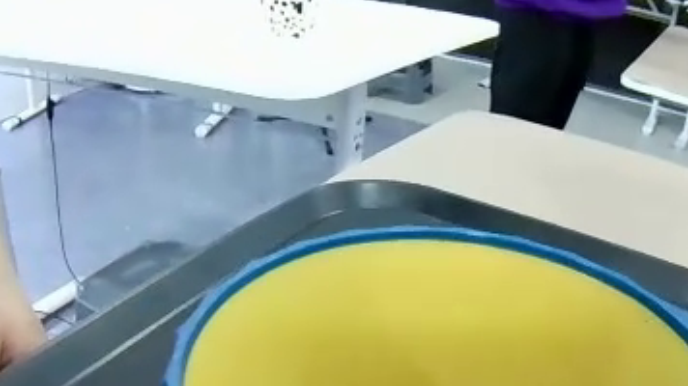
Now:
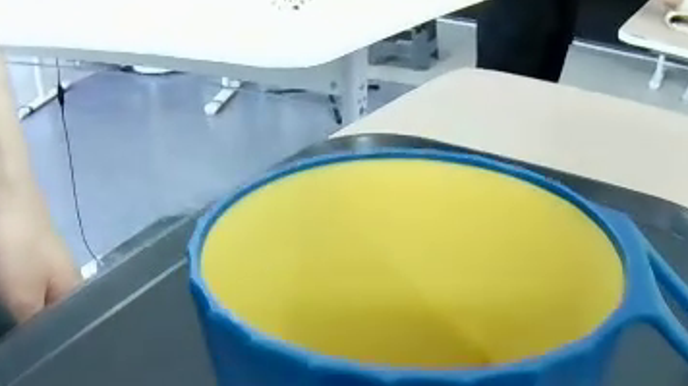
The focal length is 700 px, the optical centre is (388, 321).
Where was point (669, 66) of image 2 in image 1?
[663, 111]
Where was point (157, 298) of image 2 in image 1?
[132, 362]
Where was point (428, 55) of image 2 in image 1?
[422, 89]
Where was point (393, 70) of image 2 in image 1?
[386, 102]
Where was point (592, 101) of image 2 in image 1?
[610, 156]
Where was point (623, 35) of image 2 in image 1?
[625, 80]
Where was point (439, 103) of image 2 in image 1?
[450, 149]
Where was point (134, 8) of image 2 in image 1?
[128, 26]
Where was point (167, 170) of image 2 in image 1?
[153, 192]
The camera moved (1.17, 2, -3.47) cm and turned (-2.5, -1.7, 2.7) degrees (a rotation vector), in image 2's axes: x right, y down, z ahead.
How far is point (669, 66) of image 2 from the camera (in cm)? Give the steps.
Same point in image 1: (663, 111)
Lens distortion: too large to triangulate
Estimated depth ~ 339.4 cm
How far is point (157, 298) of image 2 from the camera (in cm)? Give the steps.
Same point in image 1: (132, 362)
Lens distortion: too large to triangulate
Estimated depth ~ 30.7 cm
